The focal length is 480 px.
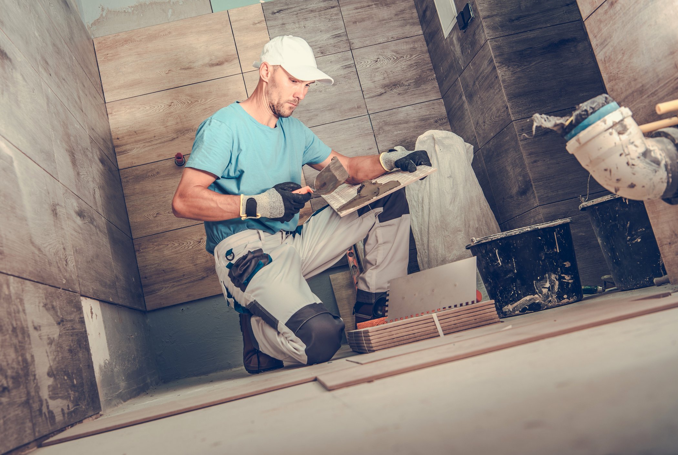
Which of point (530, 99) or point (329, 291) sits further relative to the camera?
point (329, 291)

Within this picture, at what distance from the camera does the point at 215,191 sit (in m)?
1.95

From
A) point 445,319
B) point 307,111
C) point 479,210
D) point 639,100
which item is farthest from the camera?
point 307,111

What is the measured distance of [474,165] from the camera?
2.74 metres

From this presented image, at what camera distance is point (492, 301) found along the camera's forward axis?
5.36 feet

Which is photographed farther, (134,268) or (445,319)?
(134,268)

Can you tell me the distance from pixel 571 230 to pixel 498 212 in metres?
0.43

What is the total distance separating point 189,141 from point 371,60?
1251mm

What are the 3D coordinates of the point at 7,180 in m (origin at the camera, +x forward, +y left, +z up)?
(1.27, 0.88, 0.13)

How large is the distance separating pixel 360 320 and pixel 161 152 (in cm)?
162

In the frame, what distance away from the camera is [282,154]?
2.16 meters

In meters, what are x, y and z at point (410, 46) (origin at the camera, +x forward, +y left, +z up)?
(3.08, -0.46, 1.17)

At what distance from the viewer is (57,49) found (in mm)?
2109

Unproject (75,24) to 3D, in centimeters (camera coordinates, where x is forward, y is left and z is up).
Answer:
(259, 143, 111)

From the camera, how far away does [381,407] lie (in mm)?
671

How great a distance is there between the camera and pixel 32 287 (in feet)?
4.12

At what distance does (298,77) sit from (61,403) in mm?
1463

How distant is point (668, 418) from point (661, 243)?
3.82ft

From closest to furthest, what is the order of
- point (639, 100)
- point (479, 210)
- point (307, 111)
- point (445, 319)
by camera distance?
point (639, 100) → point (445, 319) → point (479, 210) → point (307, 111)

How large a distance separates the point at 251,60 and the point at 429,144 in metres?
1.29

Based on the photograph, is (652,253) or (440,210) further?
(440,210)

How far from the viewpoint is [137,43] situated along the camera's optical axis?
9.74ft

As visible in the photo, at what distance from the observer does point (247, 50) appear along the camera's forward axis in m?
2.98
